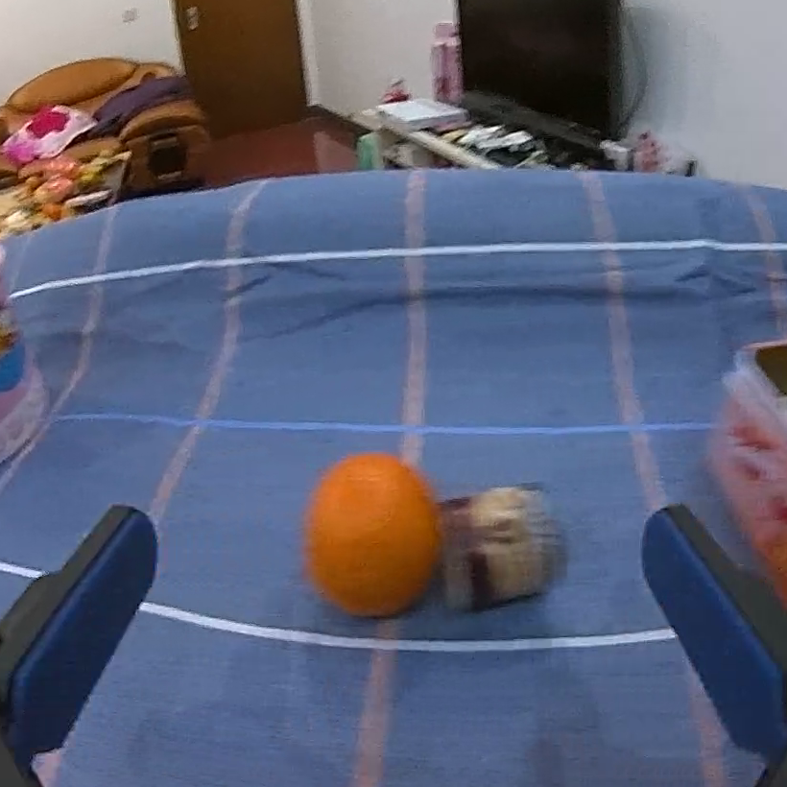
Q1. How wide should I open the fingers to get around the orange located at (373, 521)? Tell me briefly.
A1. Around 0.037 m, I'd say.

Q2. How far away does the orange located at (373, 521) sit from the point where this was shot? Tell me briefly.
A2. Maybe 0.150 m.

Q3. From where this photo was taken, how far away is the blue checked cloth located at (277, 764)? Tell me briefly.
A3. 0.123 m or so.

